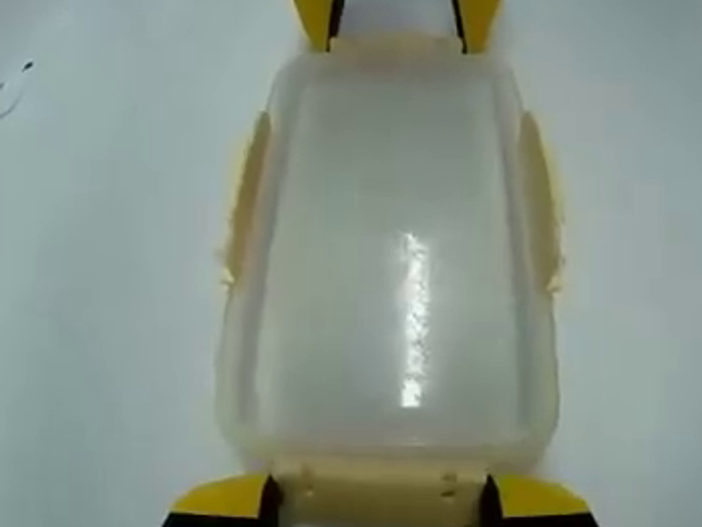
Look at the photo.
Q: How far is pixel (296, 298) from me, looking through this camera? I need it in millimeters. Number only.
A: 143
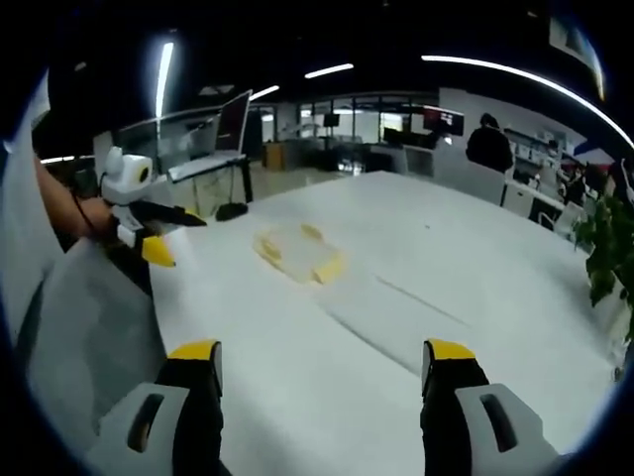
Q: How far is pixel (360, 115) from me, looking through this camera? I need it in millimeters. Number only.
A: 4628
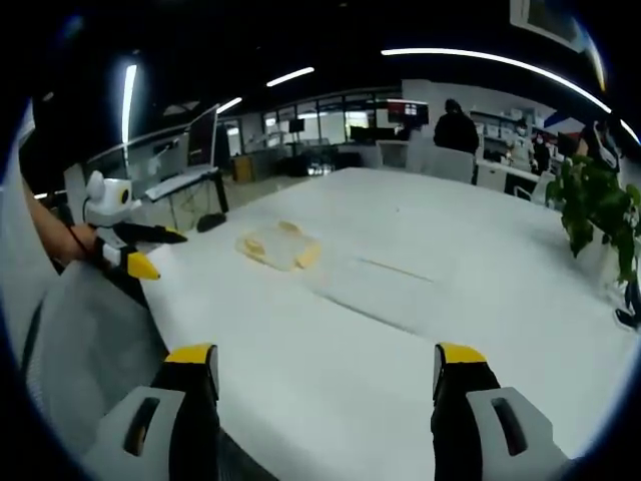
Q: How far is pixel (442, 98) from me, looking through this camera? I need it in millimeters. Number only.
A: 3585
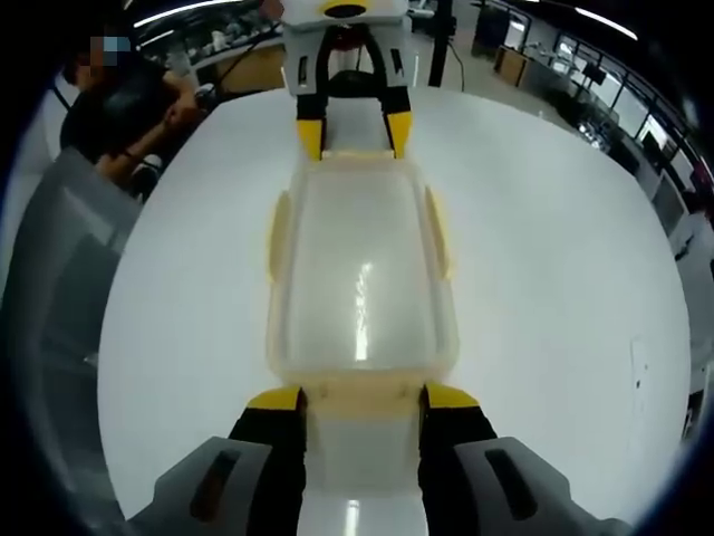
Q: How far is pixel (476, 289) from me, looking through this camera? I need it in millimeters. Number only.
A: 148
